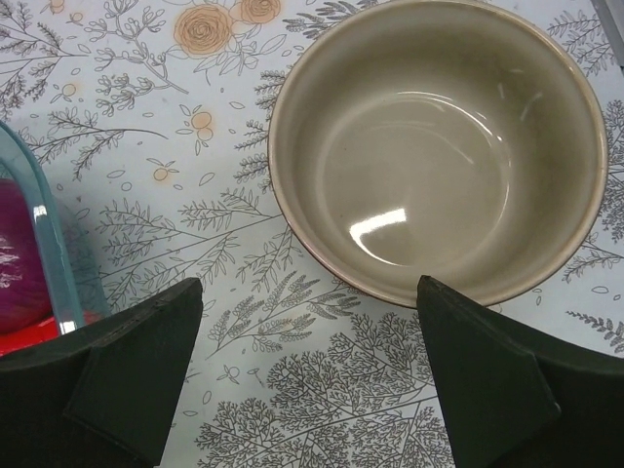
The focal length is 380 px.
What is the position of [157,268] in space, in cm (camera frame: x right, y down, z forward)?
(-9.1, 1.8, 22.4)

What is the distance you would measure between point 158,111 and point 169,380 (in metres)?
0.18

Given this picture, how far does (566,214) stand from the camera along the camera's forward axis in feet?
0.55

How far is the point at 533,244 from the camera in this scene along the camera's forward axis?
0.575ft

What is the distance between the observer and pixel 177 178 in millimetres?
233

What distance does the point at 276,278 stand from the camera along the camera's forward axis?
21.8cm

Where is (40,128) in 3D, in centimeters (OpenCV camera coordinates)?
(-17.6, -7.1, 24.5)

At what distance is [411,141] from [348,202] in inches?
1.90

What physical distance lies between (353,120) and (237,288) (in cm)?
11.4

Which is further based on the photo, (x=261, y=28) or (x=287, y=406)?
(x=261, y=28)

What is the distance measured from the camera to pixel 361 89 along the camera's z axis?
20.3 centimetres

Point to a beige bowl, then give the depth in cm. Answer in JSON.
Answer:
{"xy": [439, 146], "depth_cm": 20.9}

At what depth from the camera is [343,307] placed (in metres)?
0.21

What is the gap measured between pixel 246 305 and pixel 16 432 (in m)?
0.16

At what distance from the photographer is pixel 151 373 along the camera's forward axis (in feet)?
0.34

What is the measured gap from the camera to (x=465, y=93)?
0.667 feet

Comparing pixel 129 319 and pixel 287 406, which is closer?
pixel 129 319

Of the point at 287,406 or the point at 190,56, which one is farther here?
the point at 190,56
